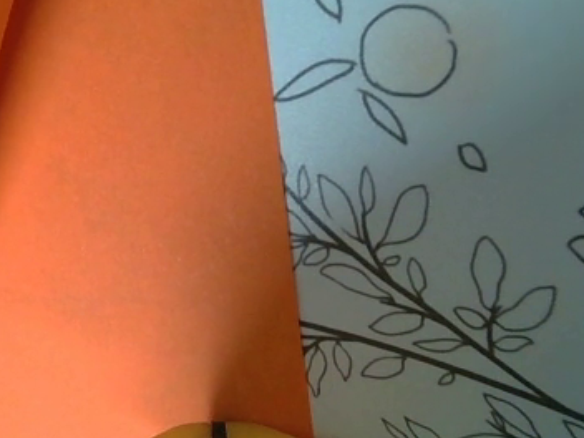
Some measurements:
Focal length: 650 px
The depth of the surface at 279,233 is 76 mm.
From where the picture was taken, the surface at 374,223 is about 71 mm away.
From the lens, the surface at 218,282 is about 82 mm away.
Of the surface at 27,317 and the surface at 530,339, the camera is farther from the surface at 27,317.
